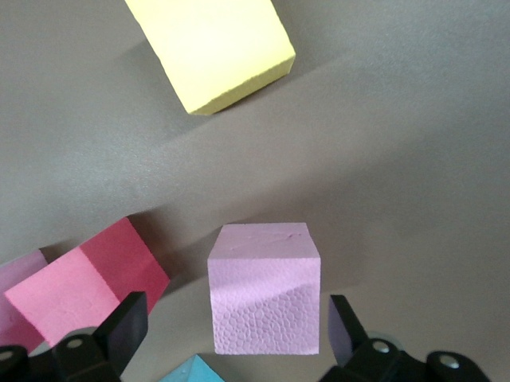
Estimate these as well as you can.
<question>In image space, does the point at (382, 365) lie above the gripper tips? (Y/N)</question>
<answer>N.</answer>
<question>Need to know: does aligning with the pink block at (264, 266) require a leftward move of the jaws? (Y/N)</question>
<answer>N.</answer>
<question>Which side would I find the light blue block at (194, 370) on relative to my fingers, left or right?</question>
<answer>I'm going with left.</answer>
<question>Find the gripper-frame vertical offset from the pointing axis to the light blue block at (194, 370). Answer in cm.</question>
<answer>Shift 8.2 cm down.</answer>
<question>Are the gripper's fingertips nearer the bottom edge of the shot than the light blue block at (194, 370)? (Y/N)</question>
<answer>N.</answer>
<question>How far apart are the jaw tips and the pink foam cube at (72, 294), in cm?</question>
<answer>Looks like 10.0 cm.</answer>
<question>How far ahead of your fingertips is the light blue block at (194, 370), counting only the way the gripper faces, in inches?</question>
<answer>I'd say 2.7 in.</answer>
